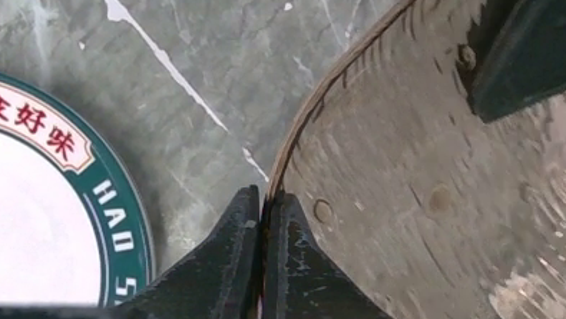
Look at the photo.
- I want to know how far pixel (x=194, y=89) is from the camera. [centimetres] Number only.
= 32.7
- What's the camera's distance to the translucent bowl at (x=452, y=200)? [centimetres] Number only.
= 18.3
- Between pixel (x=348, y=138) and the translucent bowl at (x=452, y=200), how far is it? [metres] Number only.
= 0.045
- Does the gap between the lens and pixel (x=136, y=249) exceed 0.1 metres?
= yep
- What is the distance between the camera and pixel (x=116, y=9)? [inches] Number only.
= 12.8
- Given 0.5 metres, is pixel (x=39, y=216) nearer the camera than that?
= yep
